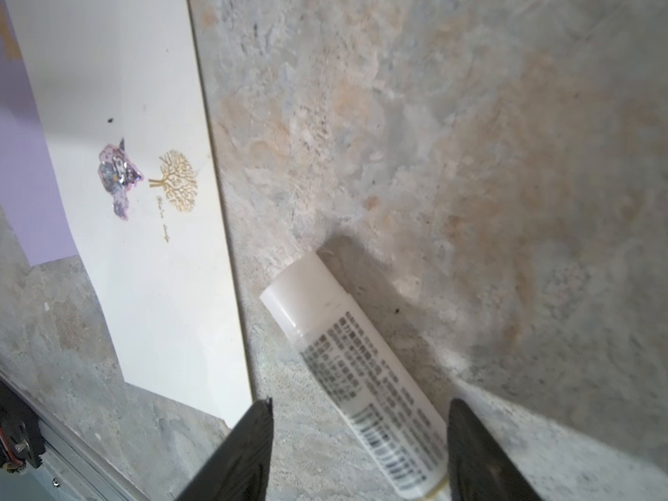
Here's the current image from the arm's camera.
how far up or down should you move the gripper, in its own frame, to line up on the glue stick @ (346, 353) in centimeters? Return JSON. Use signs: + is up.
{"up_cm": 1.3}
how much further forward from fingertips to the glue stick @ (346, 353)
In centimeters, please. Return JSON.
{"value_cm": 1.1}
